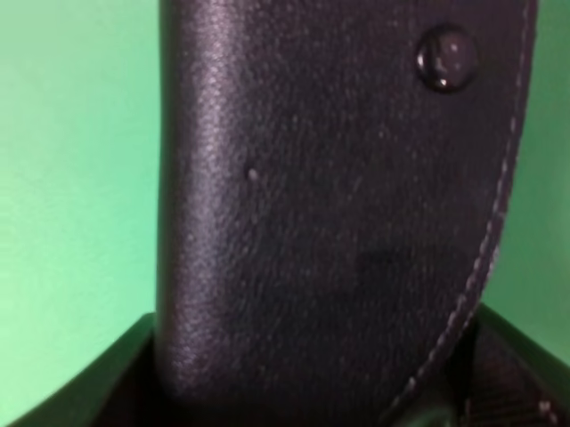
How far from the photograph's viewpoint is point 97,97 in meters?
0.238

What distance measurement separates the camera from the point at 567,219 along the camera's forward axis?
0.717 feet
